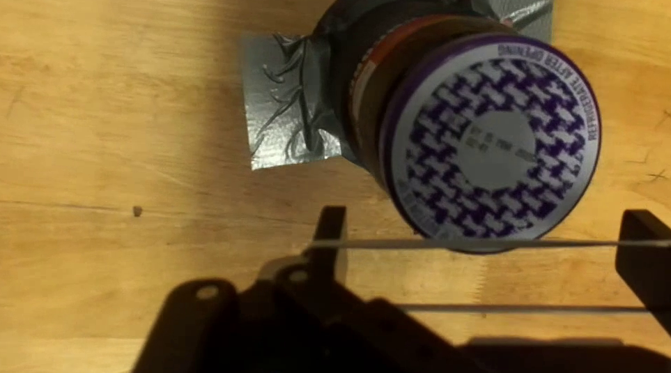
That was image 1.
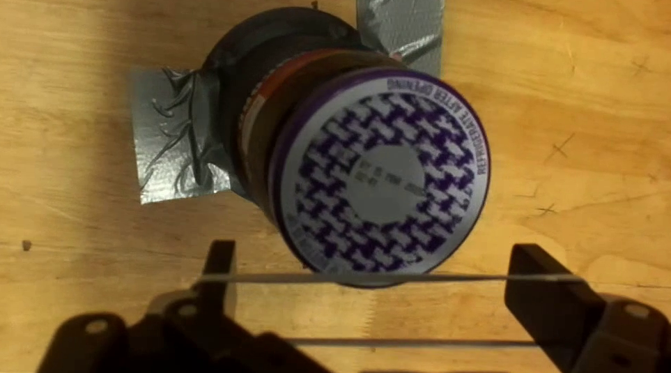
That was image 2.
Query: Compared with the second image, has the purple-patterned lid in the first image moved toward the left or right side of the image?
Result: right
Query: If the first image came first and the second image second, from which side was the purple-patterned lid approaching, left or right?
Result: right
